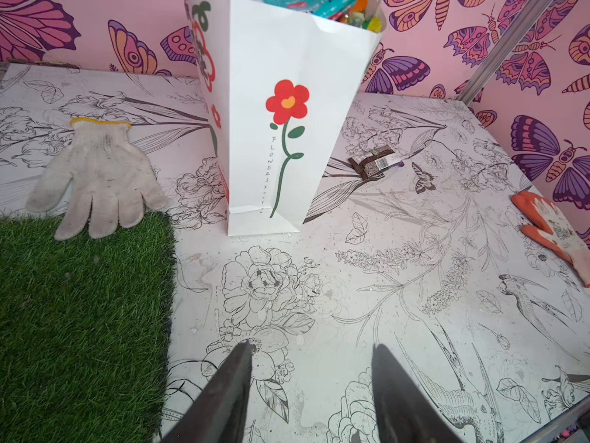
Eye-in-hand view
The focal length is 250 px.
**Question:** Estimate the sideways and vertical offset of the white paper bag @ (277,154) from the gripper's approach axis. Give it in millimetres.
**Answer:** The gripper should go 32 millimetres to the left and 25 millimetres up.

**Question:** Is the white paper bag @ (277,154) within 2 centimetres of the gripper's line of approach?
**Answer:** no

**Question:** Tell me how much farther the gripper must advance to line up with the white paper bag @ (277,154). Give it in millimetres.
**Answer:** 202 millimetres along the approach axis.

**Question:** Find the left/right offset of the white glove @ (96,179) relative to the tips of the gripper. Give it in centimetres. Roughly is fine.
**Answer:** 30 centimetres to the left or so.

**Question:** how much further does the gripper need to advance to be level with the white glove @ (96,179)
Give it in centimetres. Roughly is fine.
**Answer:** Roughly 28 centimetres.

